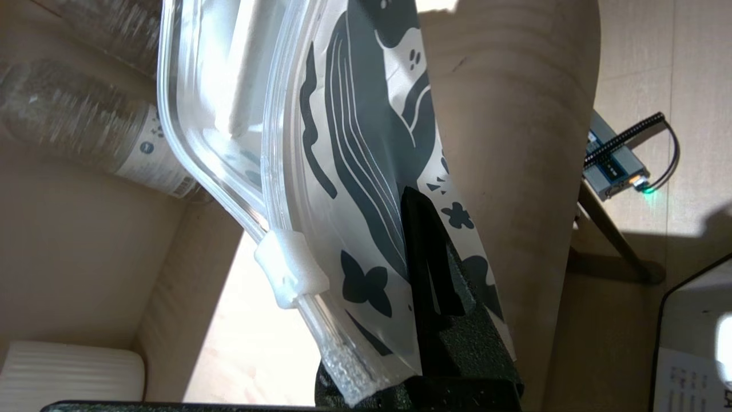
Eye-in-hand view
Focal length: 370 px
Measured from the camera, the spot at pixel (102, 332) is 356 mm away.
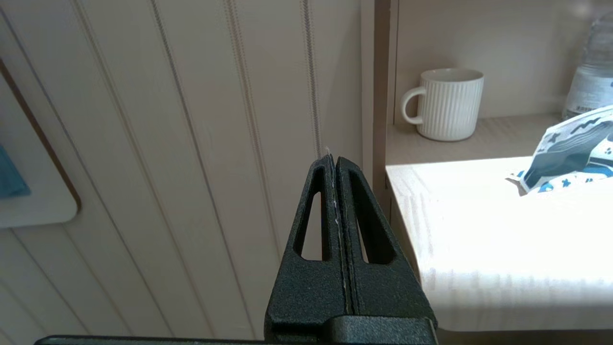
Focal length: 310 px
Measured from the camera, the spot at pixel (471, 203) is 354 mm away.
